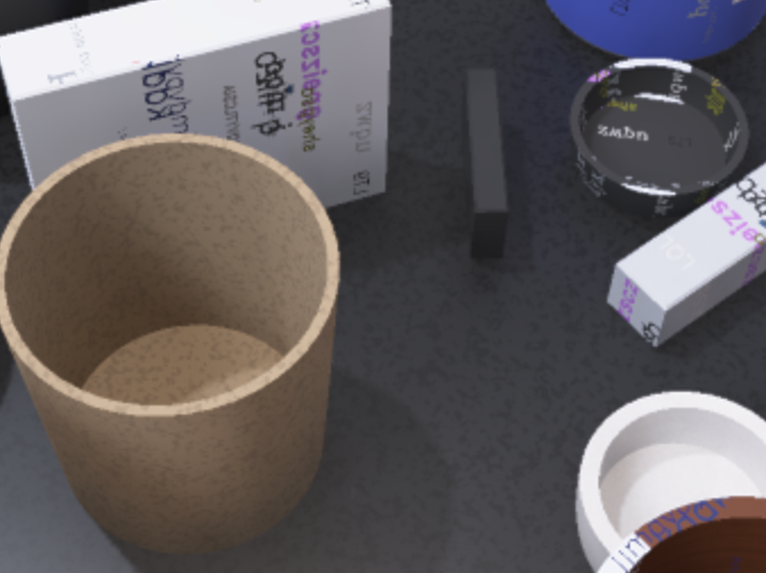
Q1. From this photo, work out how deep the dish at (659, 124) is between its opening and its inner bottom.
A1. 0.01m

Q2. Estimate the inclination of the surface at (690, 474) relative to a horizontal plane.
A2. 0°

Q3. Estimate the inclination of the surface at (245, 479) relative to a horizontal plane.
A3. 87°

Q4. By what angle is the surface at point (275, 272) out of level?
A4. 87°

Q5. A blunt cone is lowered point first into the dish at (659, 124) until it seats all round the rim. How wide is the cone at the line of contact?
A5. 0.05m

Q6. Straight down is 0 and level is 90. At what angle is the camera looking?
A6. 35°

